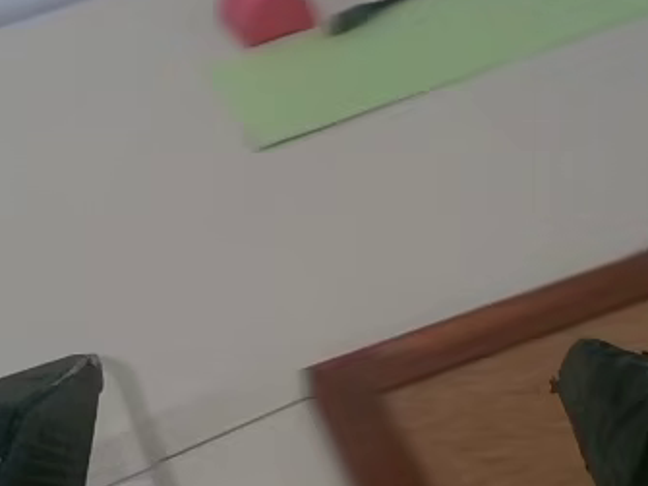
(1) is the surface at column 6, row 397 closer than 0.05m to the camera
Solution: No.
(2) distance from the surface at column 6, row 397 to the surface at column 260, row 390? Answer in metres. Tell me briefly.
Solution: They're about 0.174m apart.
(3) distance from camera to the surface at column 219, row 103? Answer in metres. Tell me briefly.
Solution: I'd estimate 0.418m.
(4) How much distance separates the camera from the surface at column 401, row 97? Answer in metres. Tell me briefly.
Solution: About 0.395m from the camera.
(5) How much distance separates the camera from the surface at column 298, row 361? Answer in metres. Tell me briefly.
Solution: 0.258m or so.
